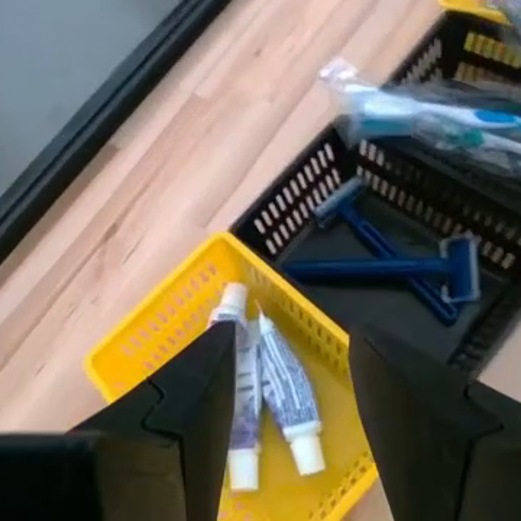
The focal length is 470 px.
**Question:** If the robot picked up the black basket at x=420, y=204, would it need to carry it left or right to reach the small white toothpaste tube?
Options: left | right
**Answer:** left

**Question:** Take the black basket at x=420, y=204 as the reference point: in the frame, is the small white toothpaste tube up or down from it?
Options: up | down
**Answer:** down

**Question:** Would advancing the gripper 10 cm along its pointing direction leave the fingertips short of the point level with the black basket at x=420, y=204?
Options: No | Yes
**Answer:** Yes

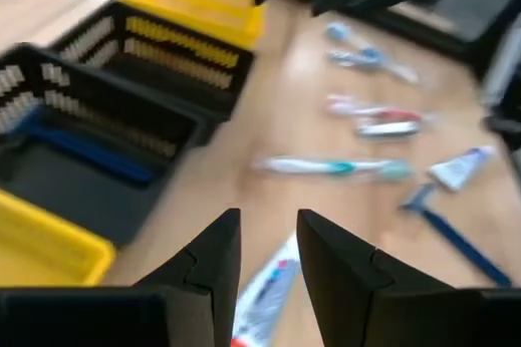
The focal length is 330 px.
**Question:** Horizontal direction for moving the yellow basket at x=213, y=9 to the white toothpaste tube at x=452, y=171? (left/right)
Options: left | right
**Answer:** right

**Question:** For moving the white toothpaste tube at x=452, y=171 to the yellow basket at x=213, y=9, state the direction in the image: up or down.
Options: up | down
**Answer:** up

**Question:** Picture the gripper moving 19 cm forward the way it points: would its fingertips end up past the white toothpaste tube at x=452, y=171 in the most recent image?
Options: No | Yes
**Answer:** No

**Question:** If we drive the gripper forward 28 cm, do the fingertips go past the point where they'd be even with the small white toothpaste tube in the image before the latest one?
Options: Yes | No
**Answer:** Yes

